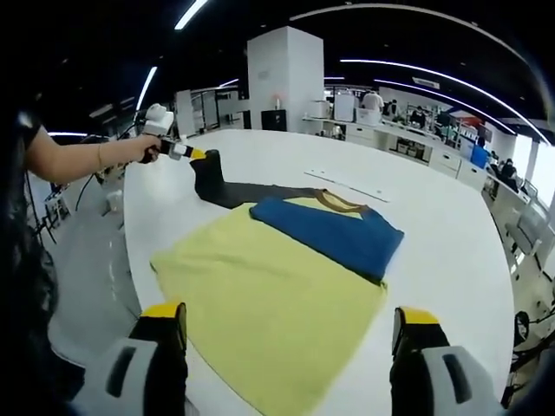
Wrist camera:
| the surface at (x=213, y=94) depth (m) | 4.8 |
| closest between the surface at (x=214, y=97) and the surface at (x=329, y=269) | surface at (x=329, y=269) |
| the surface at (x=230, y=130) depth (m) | 1.6 |
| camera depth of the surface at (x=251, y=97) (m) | 3.0 |
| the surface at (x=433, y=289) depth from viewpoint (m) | 0.2 |
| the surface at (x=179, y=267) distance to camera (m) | 0.3 |
